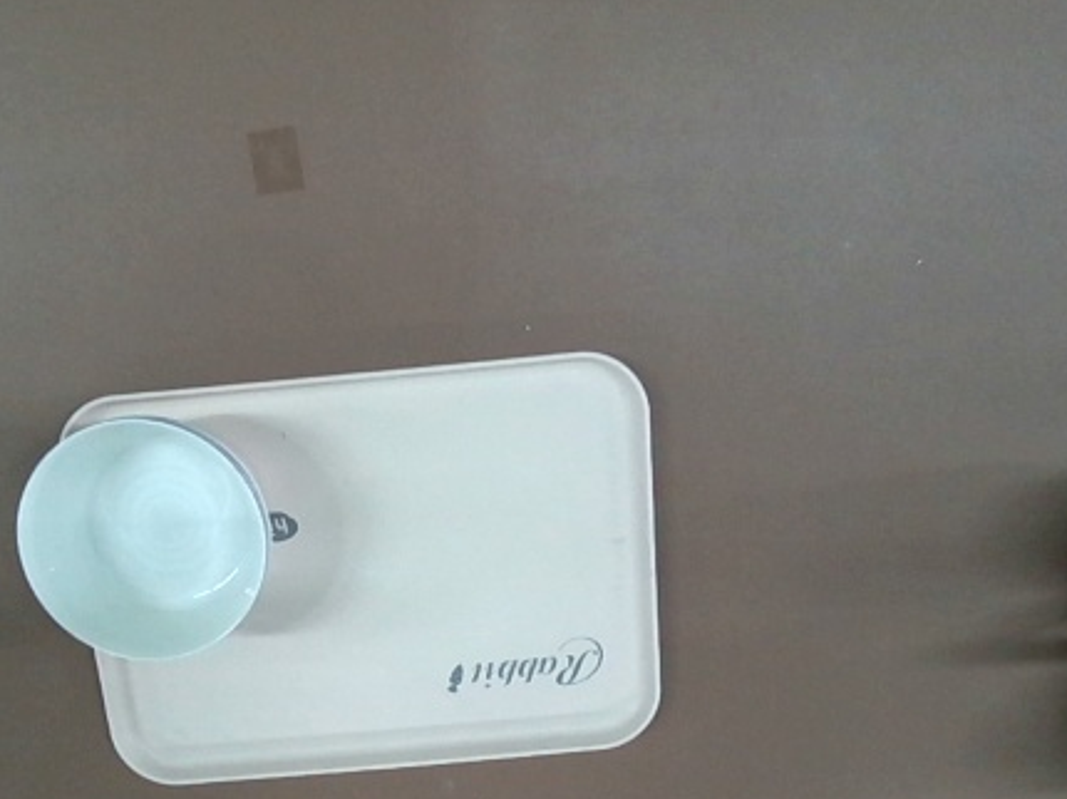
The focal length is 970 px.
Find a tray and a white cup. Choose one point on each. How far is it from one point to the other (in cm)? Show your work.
Tray: at (457, 539), depth ≈ 51.7 cm
White cup: at (142, 539), depth ≈ 49.6 cm
Offset across the image ≈ 16.3 cm
Depth offset = 51.7 - 49.6 = 2.1 cm
Total distance = sqrt(offset across the image^2 + depth offset^2) = sqrt(16.3^2 + 2.1^2) = 16.4 cm
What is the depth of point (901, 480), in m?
0.51
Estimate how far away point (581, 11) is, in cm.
45.5
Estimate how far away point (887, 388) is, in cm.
49.9
